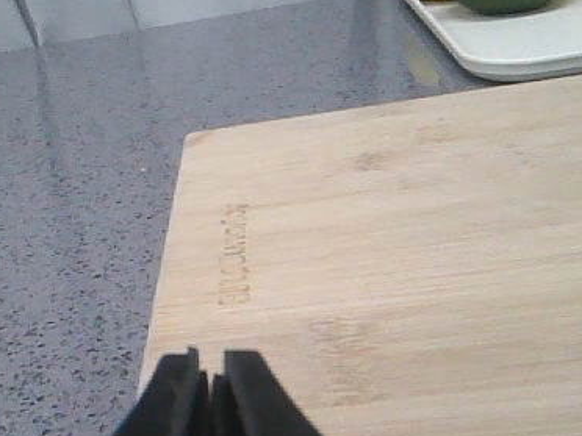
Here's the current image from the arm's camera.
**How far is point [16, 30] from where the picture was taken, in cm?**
63.5

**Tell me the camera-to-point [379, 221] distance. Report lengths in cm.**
27.0

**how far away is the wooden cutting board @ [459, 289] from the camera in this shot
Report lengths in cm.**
22.8

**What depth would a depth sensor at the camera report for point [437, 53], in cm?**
47.8

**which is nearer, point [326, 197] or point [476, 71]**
point [326, 197]

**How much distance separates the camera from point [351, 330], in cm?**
21.6

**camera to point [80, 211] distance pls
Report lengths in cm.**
34.7

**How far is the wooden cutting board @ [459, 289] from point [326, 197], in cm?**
7.8

